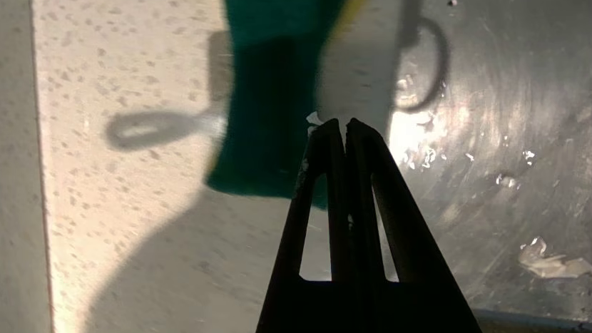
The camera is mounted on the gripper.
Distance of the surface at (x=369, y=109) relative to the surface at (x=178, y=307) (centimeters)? 13.2cm.
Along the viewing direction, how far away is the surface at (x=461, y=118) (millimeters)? 406mm.
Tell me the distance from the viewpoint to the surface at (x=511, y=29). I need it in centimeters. 38.3cm.
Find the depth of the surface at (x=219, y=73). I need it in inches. 7.8in.
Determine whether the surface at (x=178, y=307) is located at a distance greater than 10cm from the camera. Yes.
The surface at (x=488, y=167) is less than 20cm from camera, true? No.
